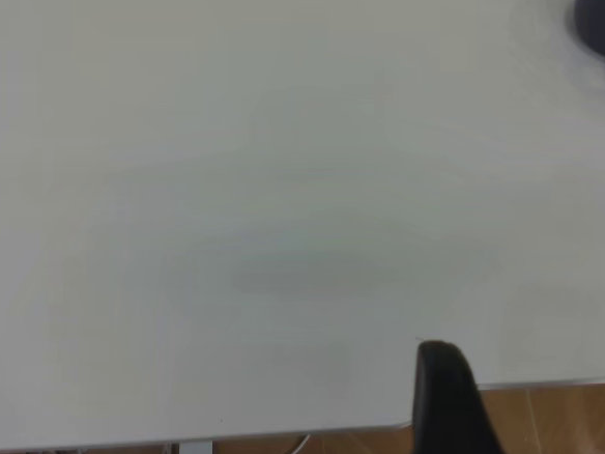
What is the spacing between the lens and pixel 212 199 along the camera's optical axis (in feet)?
1.564

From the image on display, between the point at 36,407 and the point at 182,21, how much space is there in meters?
0.330

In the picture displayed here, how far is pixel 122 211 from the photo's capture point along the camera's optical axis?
47.2 cm

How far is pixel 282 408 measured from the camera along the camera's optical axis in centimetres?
41.0

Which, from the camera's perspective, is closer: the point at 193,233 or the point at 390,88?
the point at 193,233

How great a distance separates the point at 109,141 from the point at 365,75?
0.212m

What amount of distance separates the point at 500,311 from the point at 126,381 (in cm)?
25.7

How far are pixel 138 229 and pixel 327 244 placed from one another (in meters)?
0.138

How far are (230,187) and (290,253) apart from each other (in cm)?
7.1

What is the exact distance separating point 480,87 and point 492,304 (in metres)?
0.187

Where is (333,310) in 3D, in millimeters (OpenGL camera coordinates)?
(21, -58, -440)

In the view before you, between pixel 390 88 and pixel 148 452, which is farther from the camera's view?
pixel 148 452

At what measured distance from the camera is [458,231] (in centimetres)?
46.7

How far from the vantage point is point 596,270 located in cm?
45.4

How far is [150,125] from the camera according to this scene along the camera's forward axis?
50.4cm

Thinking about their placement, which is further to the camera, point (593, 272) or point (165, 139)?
point (165, 139)

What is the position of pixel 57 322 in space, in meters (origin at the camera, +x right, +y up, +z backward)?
(-0.166, -0.065, -0.435)

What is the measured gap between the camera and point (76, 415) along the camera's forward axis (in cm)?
40.8

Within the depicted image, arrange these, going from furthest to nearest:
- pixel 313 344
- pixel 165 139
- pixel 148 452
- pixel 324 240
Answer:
pixel 148 452 → pixel 165 139 → pixel 324 240 → pixel 313 344

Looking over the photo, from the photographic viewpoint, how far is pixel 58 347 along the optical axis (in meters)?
0.427

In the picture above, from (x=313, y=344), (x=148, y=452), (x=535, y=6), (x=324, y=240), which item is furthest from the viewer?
(x=148, y=452)

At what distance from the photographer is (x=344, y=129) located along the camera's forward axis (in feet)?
1.656

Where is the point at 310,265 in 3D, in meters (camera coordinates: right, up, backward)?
(0.006, -0.028, -0.454)
